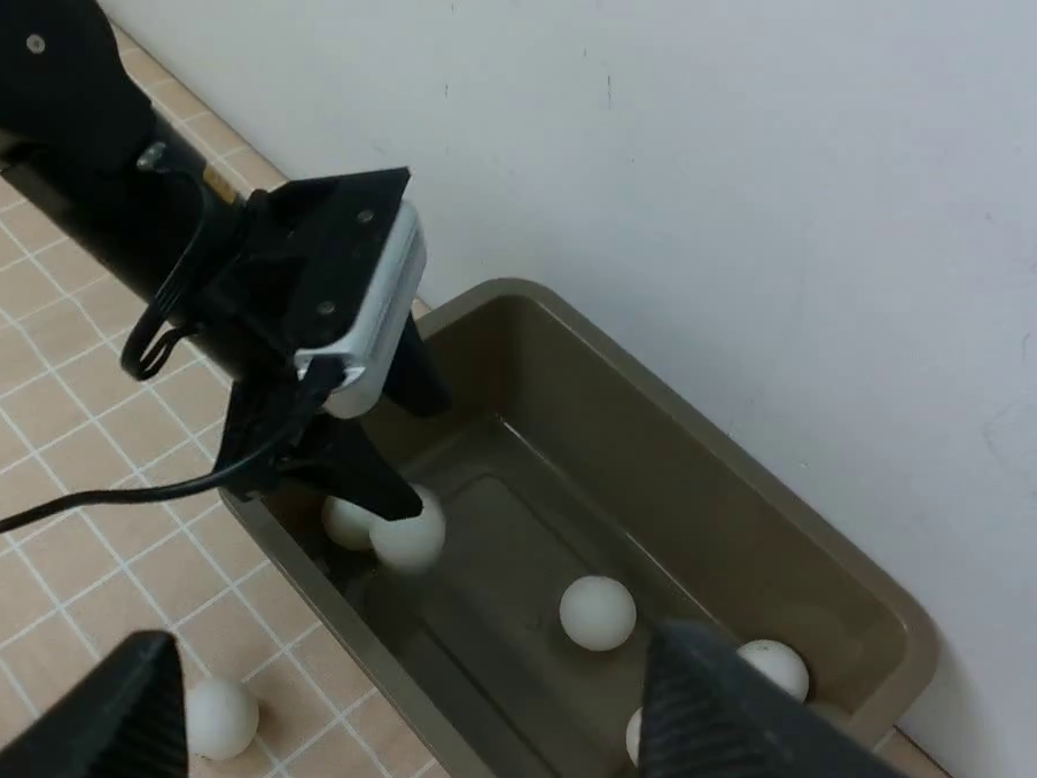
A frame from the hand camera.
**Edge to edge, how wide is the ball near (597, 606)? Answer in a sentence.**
From the image, the width of the ball near (597, 606) is estimated at 1.6 in.

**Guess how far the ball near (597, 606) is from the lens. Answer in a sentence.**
From the viewpoint of this photo, the ball near (597, 606) is 21.7 in away.

